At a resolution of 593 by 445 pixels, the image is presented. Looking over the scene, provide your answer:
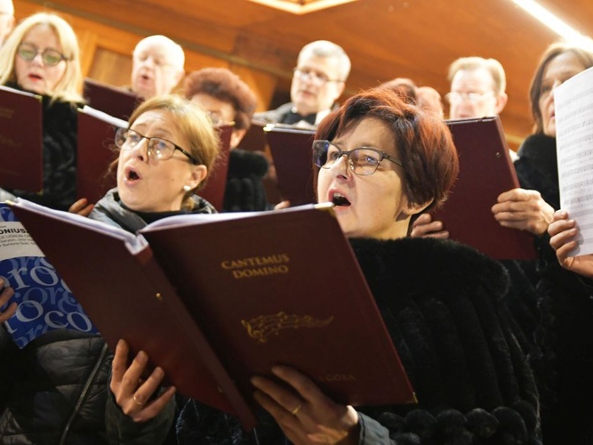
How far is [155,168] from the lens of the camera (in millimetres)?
1994

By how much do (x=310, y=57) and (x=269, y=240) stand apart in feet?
8.25

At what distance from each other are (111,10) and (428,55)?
2.11 metres

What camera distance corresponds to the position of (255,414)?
4.11ft

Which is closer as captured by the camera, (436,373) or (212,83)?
(436,373)

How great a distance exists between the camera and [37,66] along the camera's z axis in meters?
2.70

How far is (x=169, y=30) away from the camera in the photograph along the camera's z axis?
16.5 feet

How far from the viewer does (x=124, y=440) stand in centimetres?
134

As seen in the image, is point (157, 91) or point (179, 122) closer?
point (179, 122)

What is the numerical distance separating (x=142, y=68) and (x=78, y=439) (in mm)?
2060

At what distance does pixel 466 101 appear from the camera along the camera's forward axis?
2.97m

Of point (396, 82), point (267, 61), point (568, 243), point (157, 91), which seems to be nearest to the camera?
point (568, 243)

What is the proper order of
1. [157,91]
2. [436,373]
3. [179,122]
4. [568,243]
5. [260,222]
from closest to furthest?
[260,222] < [436,373] < [568,243] < [179,122] < [157,91]

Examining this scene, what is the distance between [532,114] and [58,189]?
1593 millimetres

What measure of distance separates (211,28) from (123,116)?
2541 mm

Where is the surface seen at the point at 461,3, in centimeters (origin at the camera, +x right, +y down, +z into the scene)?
(94, -124, 422)

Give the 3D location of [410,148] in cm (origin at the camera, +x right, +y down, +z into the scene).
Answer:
(24, -15, 155)

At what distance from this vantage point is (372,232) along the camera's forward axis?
4.98 ft

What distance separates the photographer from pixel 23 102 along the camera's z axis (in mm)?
2243

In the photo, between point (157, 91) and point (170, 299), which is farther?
point (157, 91)

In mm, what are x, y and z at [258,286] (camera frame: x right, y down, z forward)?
(-53, 87, 1019)

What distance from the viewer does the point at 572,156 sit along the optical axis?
165cm

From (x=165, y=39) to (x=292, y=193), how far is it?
4.50ft
